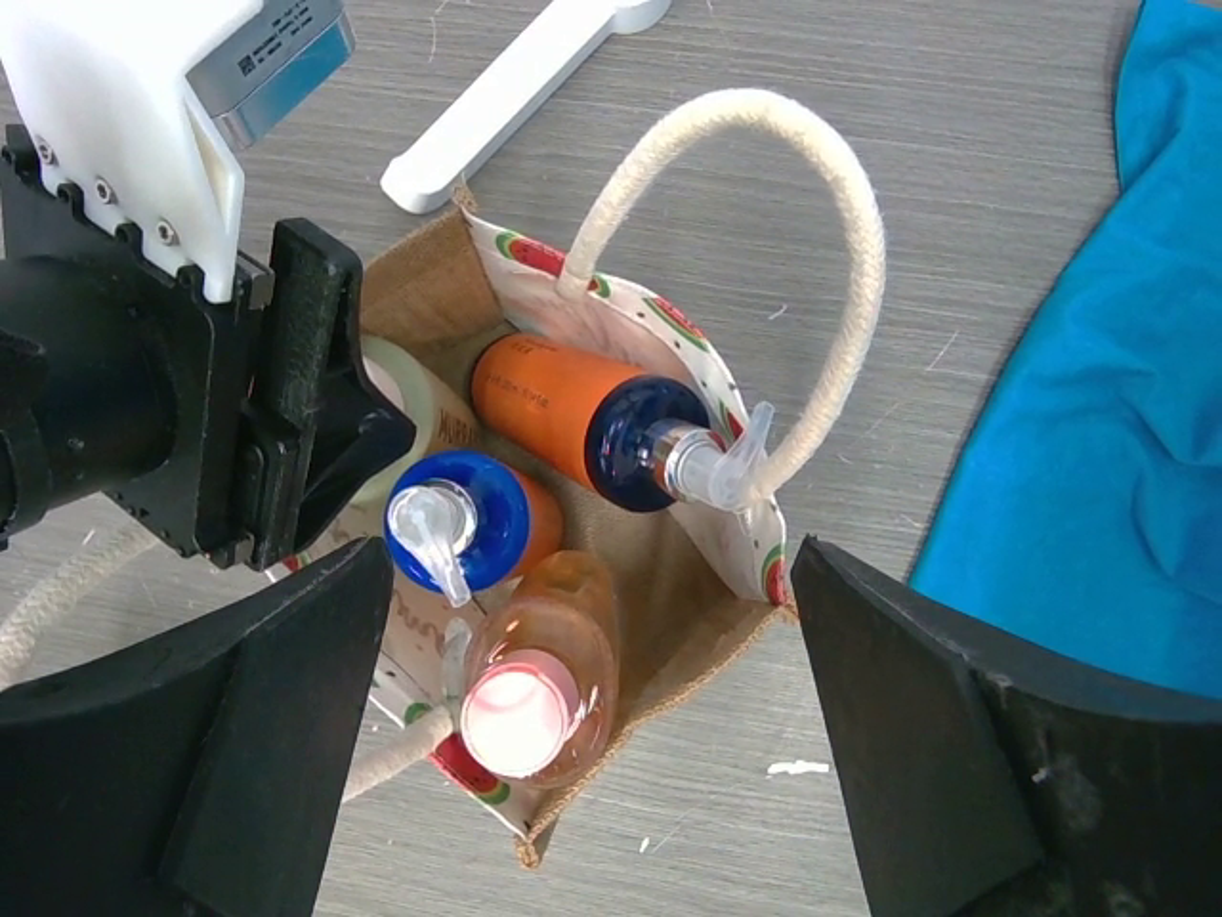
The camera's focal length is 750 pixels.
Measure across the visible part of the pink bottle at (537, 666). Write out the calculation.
Physical size ≈ 5.0 cm
Opposite edges: (468, 658), (617, 677)
Size in the image = √((617 − 468)² + (677 − 658)²) = 150 px
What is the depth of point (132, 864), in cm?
7.2
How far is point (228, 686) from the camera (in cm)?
8.8
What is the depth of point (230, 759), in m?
0.089
